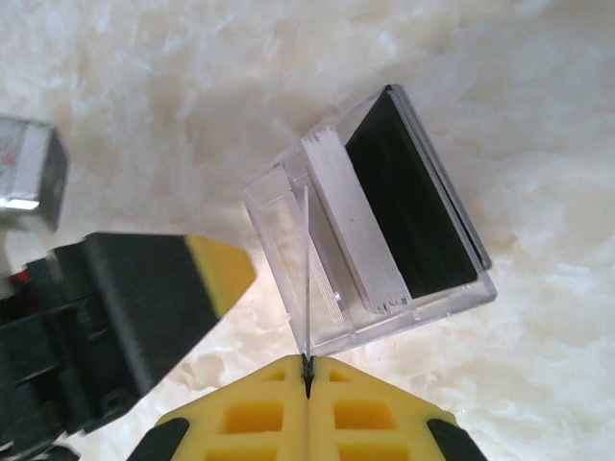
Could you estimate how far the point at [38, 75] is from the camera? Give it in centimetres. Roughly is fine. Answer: 38 cm
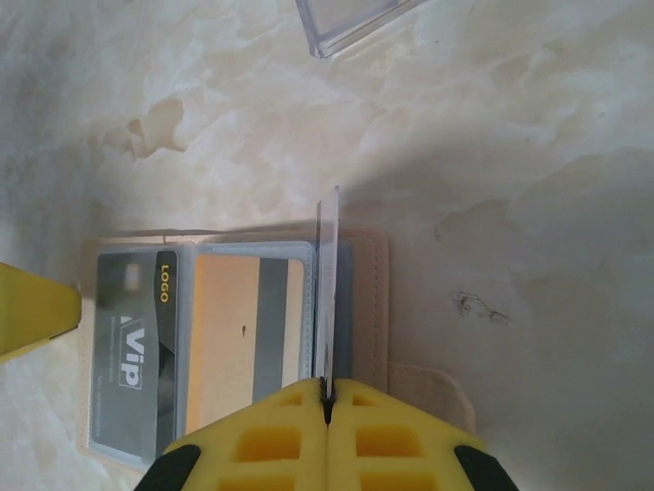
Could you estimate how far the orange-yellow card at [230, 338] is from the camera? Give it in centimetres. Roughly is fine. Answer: 14 cm
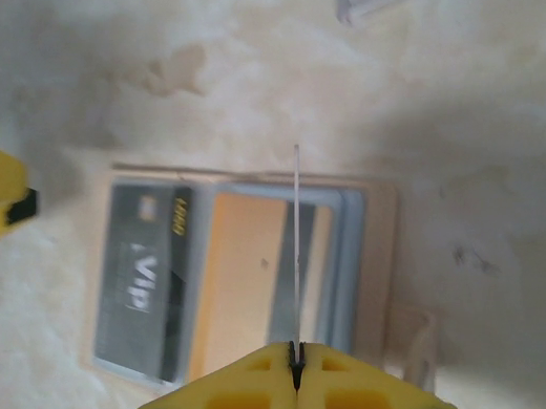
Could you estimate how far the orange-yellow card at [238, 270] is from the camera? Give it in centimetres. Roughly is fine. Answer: 17 cm
